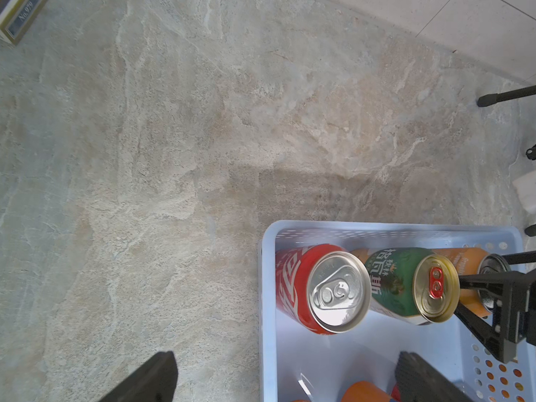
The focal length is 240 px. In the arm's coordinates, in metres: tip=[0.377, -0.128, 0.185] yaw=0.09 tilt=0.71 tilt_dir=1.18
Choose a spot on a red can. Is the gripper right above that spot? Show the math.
Red can: at (322, 277)
Spot straight below the gripper: (228, 300)
Offset right in the image ≈ 0.049 m
Offset up in the image ≈ 0.026 m
Image right, in the arm's axes = (cos(yaw), sin(yaw)) = (cos(0.09), sin(0.09)) = (0.996, 0.090)
Image up, in the arm's axes = (-sin(yaw), cos(yaw)) = (-0.090, 0.996)
Move = offset right × image right + offset up × image up = 0.049 × (0.996, 0.090) + 0.026 × (-0.090, 0.996) = (0.046, 0.030) m
Goal = tip + move = (0.377, -0.128) + (0.046, 0.030) = (0.423, -0.098) m
Distance to move = √(0.046² + 0.030²) = 0.055 m
Lined up (within 0.02 m)? 0.055 ≥ 0.02, so no
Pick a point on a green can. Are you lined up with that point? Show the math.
Green can: at (415, 280)
Spot straight below the gripper: (228, 300)
Offset right in the image ≈ 0.130 m
Offset up in the image ≈ 0.021 m
Image right, in the arm's axes = (cos(yaw), sin(yaw)) = (cos(0.09), sin(0.09)) = (0.996, 0.090)
Image up, in the arm's axes = (-sin(yaw), cos(yaw)) = (-0.090, 0.996)
Move = offset right × image right + offset up × image up = 0.130 × (0.996, 0.090) + 0.021 × (-0.090, 0.996) = (0.128, 0.033) m
Goal = tip + move = (0.377, -0.128) + (0.128, 0.033) = (0.505, -0.095) m
Distance to move = √(0.128² + 0.033²) = 0.132 m
Lined up (within 0.02 m)? 0.132 ≥ 0.02, so no
